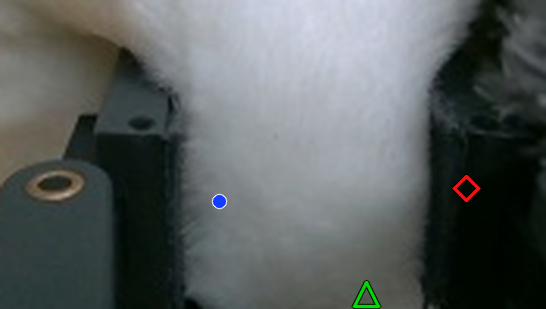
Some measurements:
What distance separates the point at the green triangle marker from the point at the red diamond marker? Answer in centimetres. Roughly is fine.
Around 2 centimetres.
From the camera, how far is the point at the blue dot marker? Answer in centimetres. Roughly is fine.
Around 9 centimetres.
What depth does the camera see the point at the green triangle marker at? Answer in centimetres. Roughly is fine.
Around 10 centimetres.
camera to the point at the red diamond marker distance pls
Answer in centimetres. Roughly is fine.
Around 8 centimetres.
